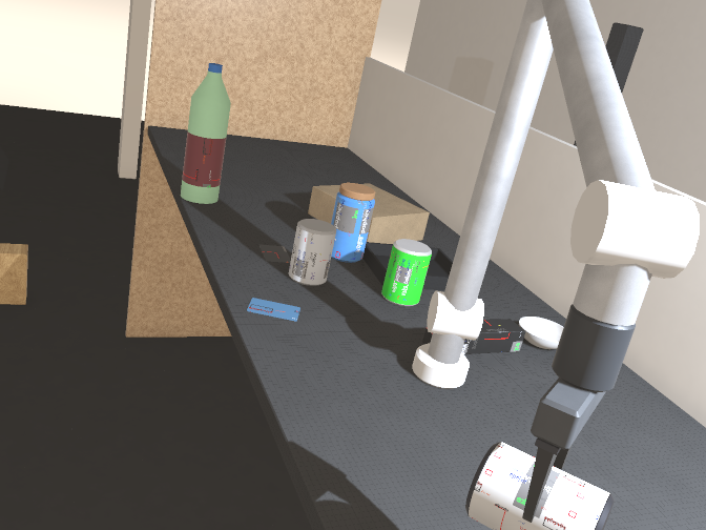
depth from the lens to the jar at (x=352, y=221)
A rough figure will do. That's 1.4 m.
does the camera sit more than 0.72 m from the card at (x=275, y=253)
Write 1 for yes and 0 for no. 1
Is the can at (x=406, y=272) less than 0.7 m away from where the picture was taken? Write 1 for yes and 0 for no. 0
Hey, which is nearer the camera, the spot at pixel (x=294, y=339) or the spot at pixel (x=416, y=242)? That would be the spot at pixel (x=294, y=339).
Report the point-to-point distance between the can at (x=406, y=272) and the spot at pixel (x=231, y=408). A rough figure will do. About 1.1 m apart.
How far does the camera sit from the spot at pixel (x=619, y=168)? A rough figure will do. The depth is 0.6 m.
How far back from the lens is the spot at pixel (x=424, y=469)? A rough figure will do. Close to 0.9 m.
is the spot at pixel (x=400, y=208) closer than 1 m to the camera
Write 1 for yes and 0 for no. 0
